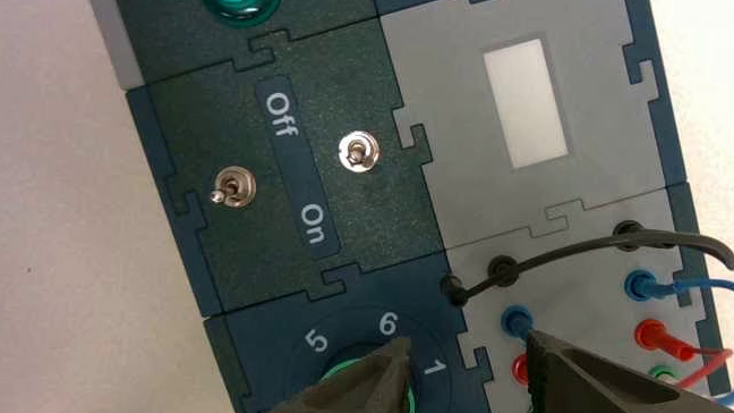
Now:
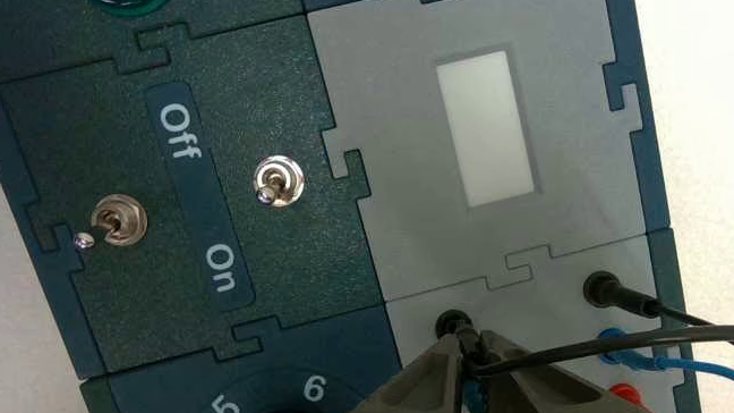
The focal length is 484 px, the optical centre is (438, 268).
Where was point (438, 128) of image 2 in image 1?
[487, 104]
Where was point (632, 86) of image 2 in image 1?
[648, 63]
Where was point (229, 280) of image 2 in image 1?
[319, 234]
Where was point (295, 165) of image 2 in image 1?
[372, 137]
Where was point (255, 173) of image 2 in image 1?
[340, 145]
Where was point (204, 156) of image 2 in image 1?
[300, 133]
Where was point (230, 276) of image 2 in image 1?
[320, 230]
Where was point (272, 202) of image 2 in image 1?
[354, 169]
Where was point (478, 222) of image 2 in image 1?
[521, 181]
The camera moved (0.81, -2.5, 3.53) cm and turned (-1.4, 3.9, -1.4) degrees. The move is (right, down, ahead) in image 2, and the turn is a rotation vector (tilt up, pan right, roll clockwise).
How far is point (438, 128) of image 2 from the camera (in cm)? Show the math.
Same point in image 1: (487, 104)
Lens distortion: small
With the camera's turn undone = (487, 104) rotated by (1.4, -3.9, 1.4) degrees = (458, 92)
Disparity in y = 92 - 128 = -36 px
Pixels from centre = 92 - 268 = -176 px
Depth = (focal length * move down - pixels from centre * move ahead) / disparity = (484 * (-2.5) - (-176) * 3.53) / (-36) = (-1210 - (-621.28)) / (-36) = -588.72 / (-36) = 16.4 cm
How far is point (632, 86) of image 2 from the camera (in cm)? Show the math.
Same point in image 1: (648, 63)
Lens distortion: small
With the camera's turn undone = (648, 63) rotated by (1.4, -3.9, 1.4) degrees = (617, 59)
Disparity in y = 59 - 86 = -27 px
Pixels from centre = 59 - 268 = -209 px
Depth = (focal length * move down - pixels from centre * move ahead) / disparity = (484 * (-2.5) - (-209) * 3.53) / (-27) = (-1210 - (-737.77)) / (-27) = -472.23 / (-27) = 17.5 cm
